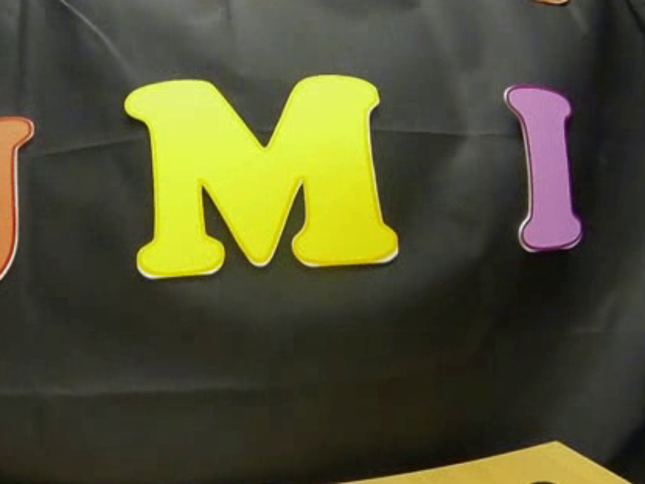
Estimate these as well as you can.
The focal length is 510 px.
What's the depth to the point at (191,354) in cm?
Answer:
60.1 cm
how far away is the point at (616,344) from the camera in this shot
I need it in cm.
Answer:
78.0 cm
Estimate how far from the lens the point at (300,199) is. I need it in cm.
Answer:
65.0 cm
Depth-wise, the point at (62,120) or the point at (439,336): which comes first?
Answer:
The point at (62,120)
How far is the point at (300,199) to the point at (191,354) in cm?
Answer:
26.7 cm
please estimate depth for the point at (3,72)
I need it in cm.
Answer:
58.5 cm
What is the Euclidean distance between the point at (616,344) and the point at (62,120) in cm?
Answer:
98.0 cm
